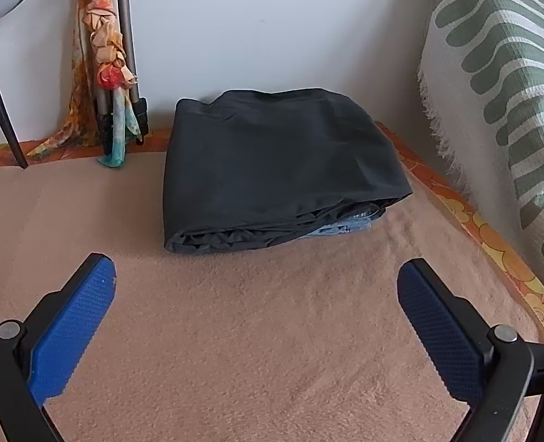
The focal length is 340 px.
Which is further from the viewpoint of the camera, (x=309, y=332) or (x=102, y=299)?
(x=309, y=332)

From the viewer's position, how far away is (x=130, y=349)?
25.0 cm

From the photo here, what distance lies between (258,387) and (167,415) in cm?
7.2

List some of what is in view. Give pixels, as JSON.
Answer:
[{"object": "blue-grey garment", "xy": [341, 228]}]

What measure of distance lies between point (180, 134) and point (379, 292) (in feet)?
0.973

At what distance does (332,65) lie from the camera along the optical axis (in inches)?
21.75

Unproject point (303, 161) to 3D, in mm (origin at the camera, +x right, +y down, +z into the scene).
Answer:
(34, -64, 365)

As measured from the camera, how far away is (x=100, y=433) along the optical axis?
190 millimetres

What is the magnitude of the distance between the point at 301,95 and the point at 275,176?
0.190 metres

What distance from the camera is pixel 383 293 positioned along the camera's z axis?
321 mm

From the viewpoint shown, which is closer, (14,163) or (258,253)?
(258,253)

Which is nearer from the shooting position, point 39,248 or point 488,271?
point 39,248

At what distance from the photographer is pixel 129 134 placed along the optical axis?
46.1 cm

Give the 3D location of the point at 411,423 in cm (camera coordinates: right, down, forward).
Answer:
(10.9, 16.4, 21.7)

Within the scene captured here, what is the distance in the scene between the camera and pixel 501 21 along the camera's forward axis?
1.216ft

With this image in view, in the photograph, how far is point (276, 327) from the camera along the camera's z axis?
0.287 m

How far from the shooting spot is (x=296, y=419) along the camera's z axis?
0.734ft

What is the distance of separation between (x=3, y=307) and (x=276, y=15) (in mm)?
544
